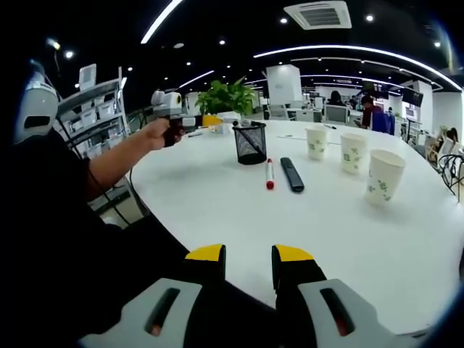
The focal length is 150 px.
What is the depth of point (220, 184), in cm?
31.8
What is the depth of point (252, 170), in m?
0.36
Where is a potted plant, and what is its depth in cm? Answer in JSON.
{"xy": [225, 98], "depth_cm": 75.9}
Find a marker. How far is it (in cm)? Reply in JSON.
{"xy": [270, 170], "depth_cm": 33.1}
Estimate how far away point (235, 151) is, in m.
0.52
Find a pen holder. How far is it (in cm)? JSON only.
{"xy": [250, 138], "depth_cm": 36.6}
